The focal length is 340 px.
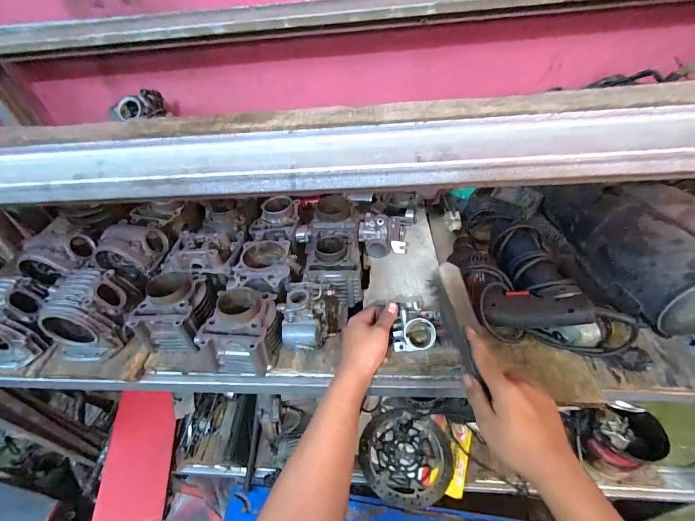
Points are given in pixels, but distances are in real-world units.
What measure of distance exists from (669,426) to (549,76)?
4.982ft

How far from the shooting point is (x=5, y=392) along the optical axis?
2.321ft

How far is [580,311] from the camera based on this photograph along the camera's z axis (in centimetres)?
46.0

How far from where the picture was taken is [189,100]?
77.7cm

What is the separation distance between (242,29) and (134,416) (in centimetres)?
100.6

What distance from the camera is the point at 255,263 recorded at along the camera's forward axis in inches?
26.42

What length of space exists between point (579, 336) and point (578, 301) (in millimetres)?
54

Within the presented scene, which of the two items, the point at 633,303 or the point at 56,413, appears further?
the point at 56,413

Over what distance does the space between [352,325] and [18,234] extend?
995 millimetres

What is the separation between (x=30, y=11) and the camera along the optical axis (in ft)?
2.265

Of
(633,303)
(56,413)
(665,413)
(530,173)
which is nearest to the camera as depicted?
(530,173)

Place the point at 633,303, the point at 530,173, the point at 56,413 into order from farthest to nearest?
1. the point at 56,413
2. the point at 633,303
3. the point at 530,173

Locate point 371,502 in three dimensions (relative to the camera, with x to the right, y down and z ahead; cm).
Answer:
(5.9, 62.7, 86.5)

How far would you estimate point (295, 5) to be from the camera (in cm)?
59.8

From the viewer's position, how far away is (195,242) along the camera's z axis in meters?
0.623

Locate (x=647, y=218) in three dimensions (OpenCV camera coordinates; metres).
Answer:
(0.448, -0.063, 0.527)

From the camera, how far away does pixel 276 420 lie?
2.710 ft

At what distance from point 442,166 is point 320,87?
0.691 m

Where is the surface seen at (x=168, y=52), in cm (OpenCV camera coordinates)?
(-36.3, -41.8, 68.0)

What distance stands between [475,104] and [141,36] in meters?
0.667

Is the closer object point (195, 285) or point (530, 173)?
point (530, 173)

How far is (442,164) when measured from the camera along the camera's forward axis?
23.1 centimetres

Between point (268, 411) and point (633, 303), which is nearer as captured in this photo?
point (633, 303)
